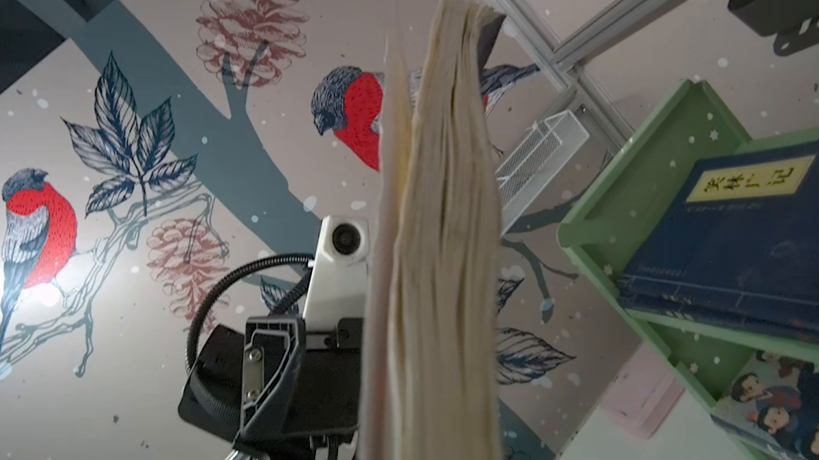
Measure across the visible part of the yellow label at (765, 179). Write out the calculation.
Real size ≈ 8.5 cm
Opposite edges: (692, 191), (806, 173)
Size in the image = √((806 − 692)² + (191 − 173)²) = 115 px
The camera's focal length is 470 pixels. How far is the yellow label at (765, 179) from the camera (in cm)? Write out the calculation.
Distance = focal length × real size / size in the image = 470 × 8.5 / 115 = 34.7 cm
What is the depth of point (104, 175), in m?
0.667
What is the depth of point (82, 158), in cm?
66.1
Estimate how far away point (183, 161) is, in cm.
69.2
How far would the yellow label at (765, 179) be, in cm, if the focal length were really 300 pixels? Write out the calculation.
Distance = focal length × real size / size in the image = 300 × 8.5 / 115 = 22.2 cm
